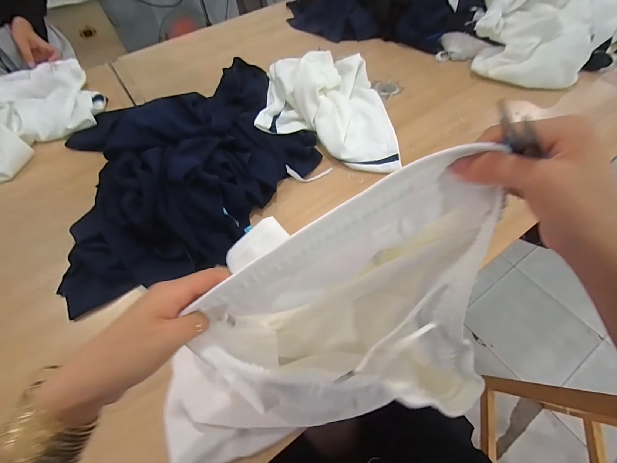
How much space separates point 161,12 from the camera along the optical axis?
1.99 meters

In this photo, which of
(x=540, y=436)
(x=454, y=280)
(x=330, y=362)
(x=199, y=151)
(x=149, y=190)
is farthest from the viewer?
(x=540, y=436)

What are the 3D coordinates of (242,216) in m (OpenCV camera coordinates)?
(-0.131, -0.029, 0.549)

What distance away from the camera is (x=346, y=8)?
90.1 cm

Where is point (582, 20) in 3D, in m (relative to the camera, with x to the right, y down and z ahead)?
(0.687, -0.530, 0.693)

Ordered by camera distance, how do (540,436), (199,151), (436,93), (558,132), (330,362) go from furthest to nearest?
(540,436)
(436,93)
(199,151)
(330,362)
(558,132)

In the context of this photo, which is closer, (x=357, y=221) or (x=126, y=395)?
(x=357, y=221)

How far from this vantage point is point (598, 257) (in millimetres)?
171

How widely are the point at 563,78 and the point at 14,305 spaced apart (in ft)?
4.33

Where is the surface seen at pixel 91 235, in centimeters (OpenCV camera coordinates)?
(-41.6, 0.8, 53.0)

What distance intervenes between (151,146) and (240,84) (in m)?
0.32

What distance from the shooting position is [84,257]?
50.5cm

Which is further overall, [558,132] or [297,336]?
[297,336]

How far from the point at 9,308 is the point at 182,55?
0.81m

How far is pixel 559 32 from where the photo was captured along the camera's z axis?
27.44 inches

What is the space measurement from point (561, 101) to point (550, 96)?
3.4cm

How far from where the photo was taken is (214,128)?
58.0cm

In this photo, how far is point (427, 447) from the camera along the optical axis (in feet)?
1.33

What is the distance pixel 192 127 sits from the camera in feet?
1.85

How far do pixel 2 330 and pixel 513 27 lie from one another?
1302 mm

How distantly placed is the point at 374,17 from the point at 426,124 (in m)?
0.51

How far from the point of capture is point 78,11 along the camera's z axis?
1432 millimetres

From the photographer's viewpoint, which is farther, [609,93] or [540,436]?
[540,436]
